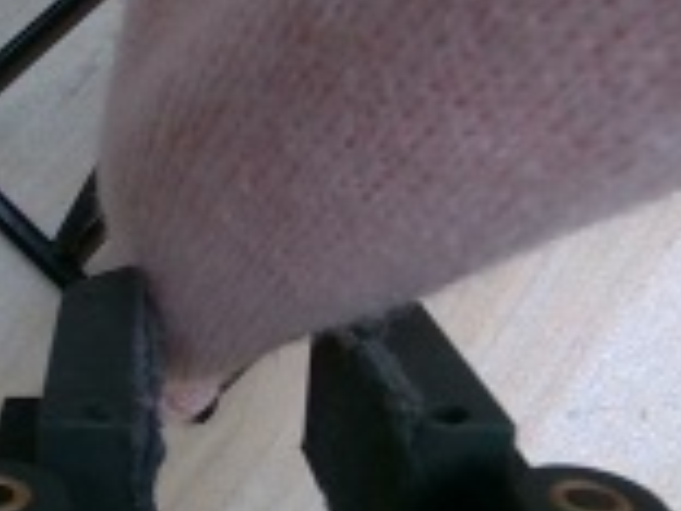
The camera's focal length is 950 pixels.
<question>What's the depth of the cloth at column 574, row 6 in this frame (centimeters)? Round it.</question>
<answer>approx. 6 centimeters</answer>
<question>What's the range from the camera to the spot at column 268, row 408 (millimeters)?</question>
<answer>approx. 157 millimeters</answer>
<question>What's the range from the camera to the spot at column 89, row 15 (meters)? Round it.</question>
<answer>approx. 0.17 meters</answer>
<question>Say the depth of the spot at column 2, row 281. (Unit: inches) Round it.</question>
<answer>approx. 6 inches</answer>
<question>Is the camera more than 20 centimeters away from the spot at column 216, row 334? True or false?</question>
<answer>false</answer>
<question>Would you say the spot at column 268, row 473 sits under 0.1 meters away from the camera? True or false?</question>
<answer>false</answer>
